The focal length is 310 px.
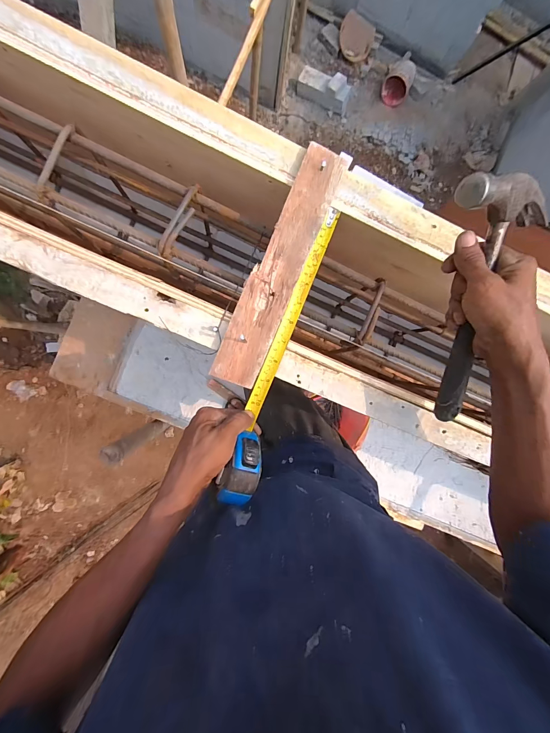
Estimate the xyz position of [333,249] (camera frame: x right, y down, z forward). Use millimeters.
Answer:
(90, -182, 486)

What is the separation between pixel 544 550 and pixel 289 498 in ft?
0.758

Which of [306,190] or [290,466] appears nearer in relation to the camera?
[306,190]

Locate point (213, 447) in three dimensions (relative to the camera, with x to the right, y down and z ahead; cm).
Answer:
(-6.3, 8.3, 32.1)

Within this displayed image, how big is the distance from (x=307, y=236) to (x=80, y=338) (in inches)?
46.17

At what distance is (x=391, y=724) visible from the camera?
152 mm

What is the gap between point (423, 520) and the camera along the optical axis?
1.352 m

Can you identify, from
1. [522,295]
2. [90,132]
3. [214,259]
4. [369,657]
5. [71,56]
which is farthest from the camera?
[214,259]

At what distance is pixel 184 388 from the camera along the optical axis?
4.135 ft

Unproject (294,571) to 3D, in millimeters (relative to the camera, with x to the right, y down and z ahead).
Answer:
(17, 180, 274)

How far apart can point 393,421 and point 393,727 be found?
29.0cm

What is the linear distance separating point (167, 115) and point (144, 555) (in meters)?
0.467

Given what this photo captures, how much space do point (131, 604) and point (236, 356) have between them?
0.255m

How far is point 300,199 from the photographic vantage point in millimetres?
365

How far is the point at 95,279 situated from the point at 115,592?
0.317 m

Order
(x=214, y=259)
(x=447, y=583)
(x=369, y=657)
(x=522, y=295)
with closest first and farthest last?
(x=369, y=657) < (x=447, y=583) < (x=522, y=295) < (x=214, y=259)

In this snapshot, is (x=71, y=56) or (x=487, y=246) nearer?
(x=487, y=246)

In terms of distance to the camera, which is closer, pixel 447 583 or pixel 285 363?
pixel 447 583

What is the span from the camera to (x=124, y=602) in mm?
280

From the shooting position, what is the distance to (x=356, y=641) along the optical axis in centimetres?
19.5

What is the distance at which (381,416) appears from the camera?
1.321 ft

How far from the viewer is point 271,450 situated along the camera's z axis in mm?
571

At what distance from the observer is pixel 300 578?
26.5 centimetres
